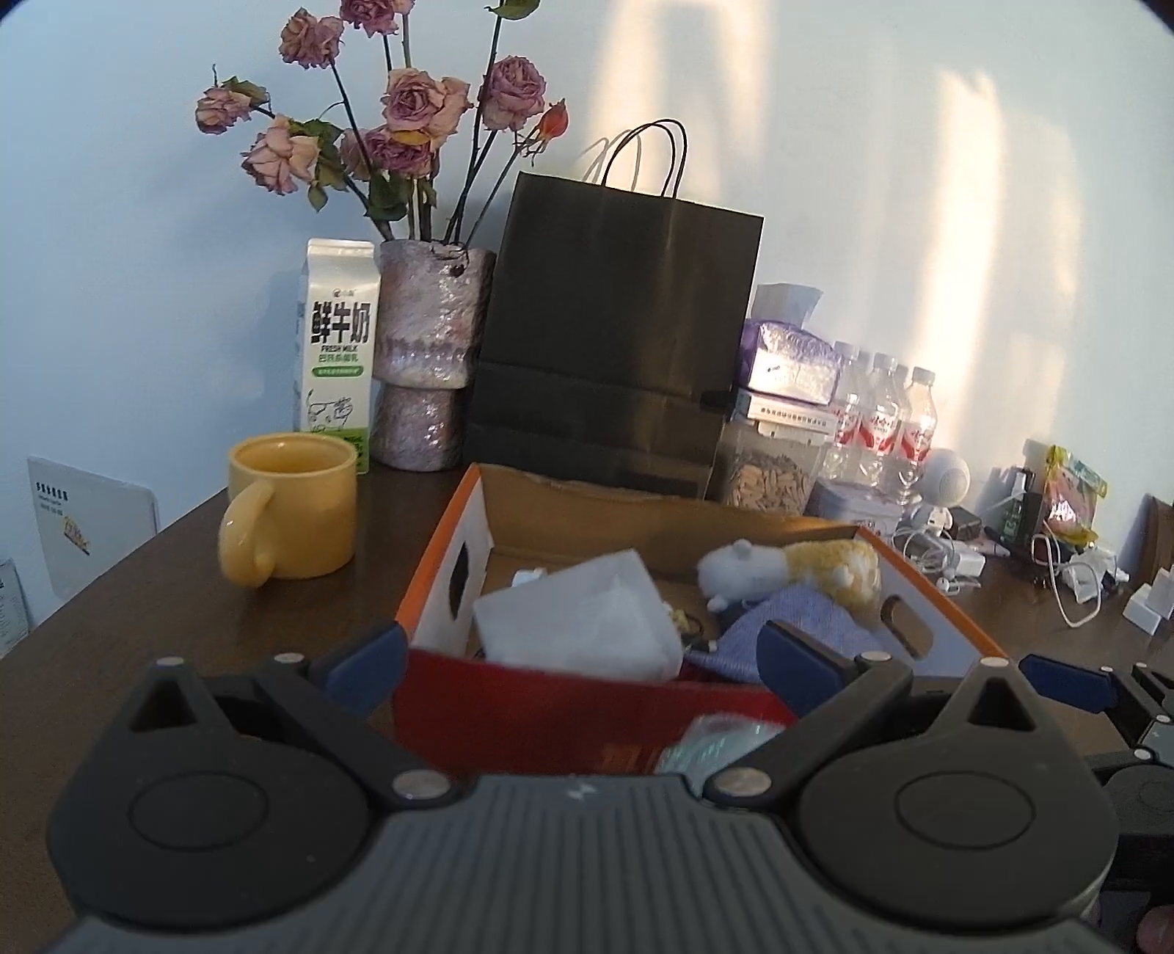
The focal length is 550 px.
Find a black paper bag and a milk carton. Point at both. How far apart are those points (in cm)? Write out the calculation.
Black paper bag: at (617, 303), depth ~ 51.6 cm
Milk carton: at (340, 276), depth ~ 45.0 cm
Gap across the image ~ 26.2 cm
Depth gap = 51.6 - 45.0 = 6.6 cm
Distance = sqrt(gap across the image**2 + depth gap**2) = sqrt(26.2**2 + 6.6**2) = 27.0 cm
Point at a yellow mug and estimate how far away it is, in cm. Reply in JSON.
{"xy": [287, 525], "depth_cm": 31.2}
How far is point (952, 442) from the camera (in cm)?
67.1
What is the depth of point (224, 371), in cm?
63.3
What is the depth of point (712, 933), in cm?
3.6
